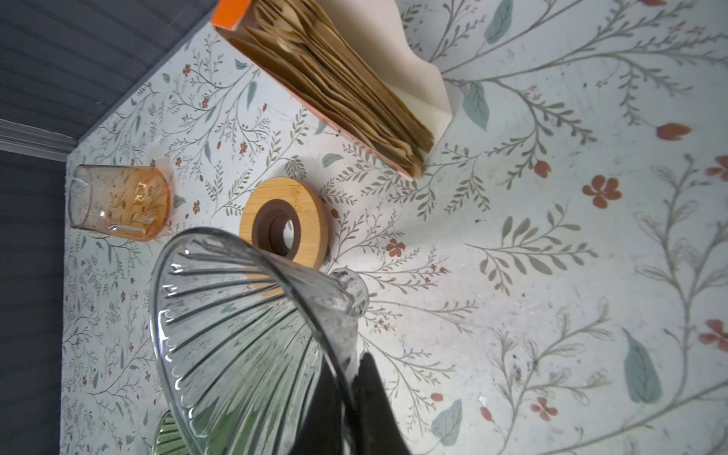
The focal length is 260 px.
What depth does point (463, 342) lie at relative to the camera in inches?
6.93

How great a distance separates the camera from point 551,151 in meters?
0.16

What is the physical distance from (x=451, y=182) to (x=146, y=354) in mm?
470

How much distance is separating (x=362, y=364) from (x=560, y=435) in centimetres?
15.0

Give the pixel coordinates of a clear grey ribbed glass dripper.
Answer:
[236, 334]

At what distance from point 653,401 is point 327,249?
0.21m

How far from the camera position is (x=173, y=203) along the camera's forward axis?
1.205ft

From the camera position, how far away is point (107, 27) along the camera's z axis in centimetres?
39.1

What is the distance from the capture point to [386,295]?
0.20m

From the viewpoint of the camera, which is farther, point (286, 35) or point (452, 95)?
point (452, 95)

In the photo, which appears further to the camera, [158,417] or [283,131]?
[158,417]

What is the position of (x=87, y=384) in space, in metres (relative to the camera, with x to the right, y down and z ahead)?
(-0.486, 0.283, 0.471)

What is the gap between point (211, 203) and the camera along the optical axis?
324 millimetres

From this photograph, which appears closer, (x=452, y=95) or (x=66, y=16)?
(x=452, y=95)

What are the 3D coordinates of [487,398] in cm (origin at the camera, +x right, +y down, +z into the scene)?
(8.9, 10.9, 16.7)

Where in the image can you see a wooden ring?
(311, 220)

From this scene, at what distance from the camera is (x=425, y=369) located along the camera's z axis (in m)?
0.19

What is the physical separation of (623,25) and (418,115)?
0.12 meters

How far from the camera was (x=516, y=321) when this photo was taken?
0.16 m

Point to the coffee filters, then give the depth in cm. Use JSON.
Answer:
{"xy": [334, 86], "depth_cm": 14.4}
